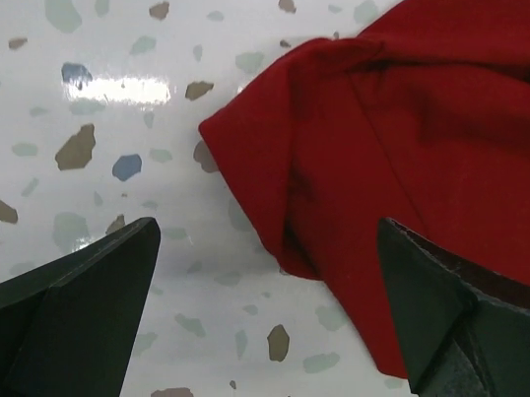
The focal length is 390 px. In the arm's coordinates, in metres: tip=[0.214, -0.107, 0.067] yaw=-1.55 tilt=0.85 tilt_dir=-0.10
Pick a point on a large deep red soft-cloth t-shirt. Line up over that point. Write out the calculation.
Large deep red soft-cloth t-shirt: pixel (445, 121)
Where the gripper would land: (259, 217)
Gap right in the image: about 0.105 m
Gap up in the image: about 0.049 m
Image right, in the arm's axes = (cos(yaw), sin(yaw)) = (cos(-1.55), sin(-1.55)) = (0.021, -1.000)
Image up, in the arm's axes = (-sin(yaw), cos(yaw)) = (1.000, 0.021)
Move = gap right * image right + gap up * image up = 0.105 * (0.021, -1.000) + 0.049 * (1.000, 0.021) = (0.051, -0.104) m
New position = tip + move = (0.214, -0.107) + (0.051, -0.104) = (0.265, -0.211) m
Distance to move = sqrt(0.051^2 + (-0.104)^2) = 0.116 m
Lined up before the move (within 0.02 m)? 0.116 >= 0.02, so no
